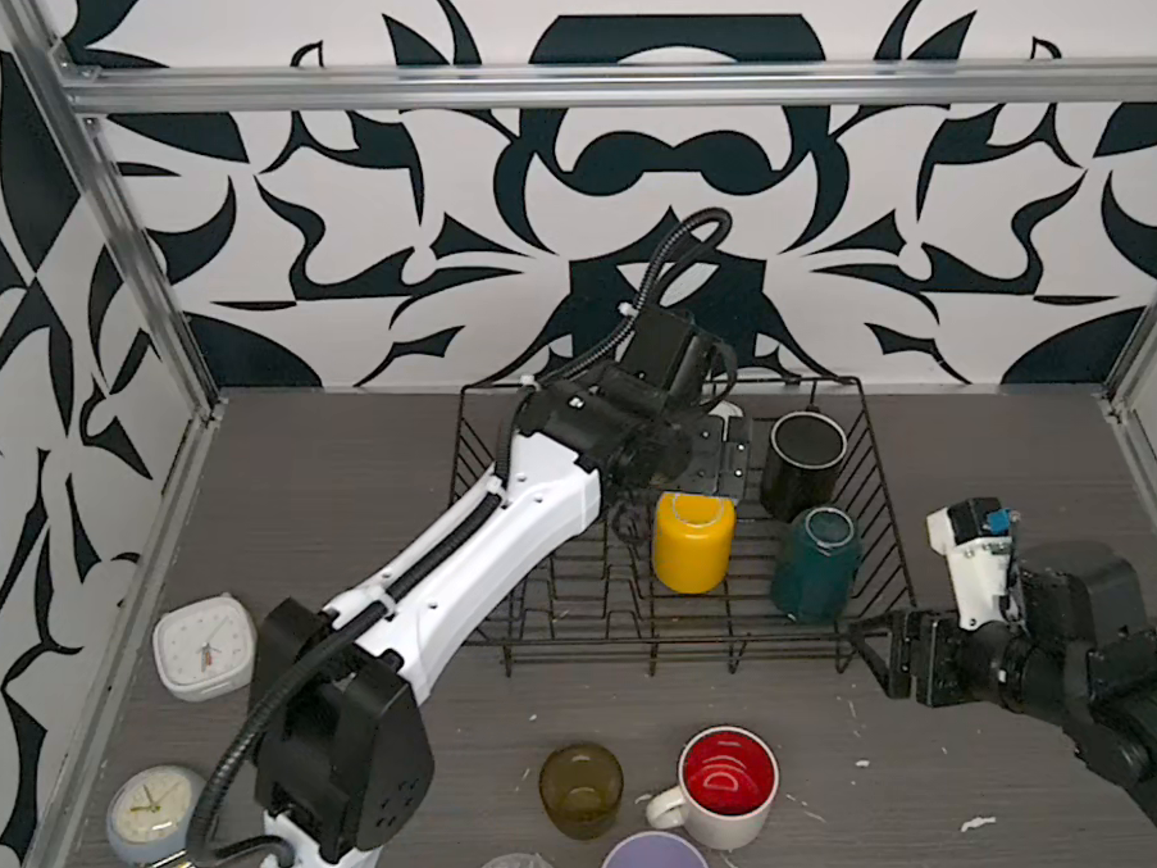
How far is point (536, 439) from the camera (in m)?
0.610
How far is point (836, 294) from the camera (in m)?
1.175
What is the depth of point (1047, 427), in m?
1.232
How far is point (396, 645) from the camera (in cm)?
51.2
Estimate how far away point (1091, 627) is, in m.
0.575
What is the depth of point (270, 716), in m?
0.443
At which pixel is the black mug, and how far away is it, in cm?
(807, 450), 101.8 cm
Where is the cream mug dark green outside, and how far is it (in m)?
(821, 544), 0.921 m
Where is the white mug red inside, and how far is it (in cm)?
(728, 784), 89.6 cm
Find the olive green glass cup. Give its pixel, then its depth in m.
(581, 787), 0.895 m
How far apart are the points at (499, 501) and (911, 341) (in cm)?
81.8
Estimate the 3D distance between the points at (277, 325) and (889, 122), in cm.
75.1
